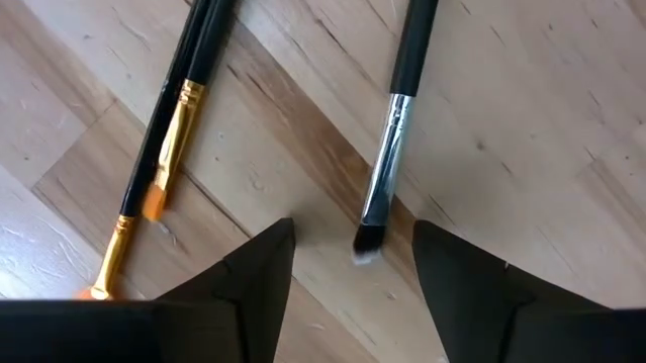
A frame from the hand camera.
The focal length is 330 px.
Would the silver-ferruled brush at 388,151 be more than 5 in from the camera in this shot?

no

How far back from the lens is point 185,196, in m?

0.102 m

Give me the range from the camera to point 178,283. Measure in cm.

10.7 cm

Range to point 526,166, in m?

0.102 m

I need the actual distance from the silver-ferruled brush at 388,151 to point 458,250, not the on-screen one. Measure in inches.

1.4 in

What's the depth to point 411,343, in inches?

4.4 in

